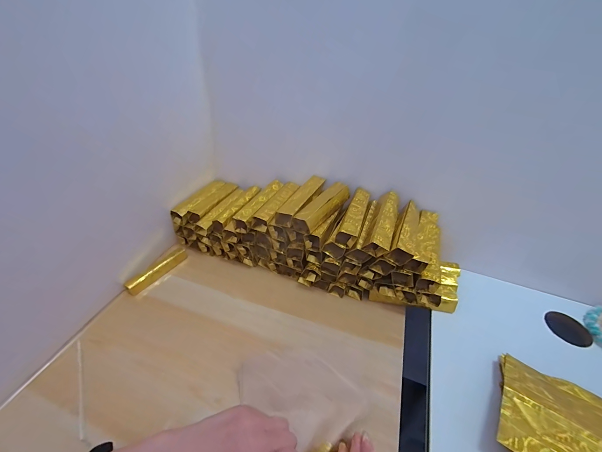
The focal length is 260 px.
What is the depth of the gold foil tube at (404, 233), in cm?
41.6
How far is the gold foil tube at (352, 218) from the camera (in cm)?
43.6
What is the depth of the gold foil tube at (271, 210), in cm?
47.9
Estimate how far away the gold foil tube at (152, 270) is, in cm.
48.2
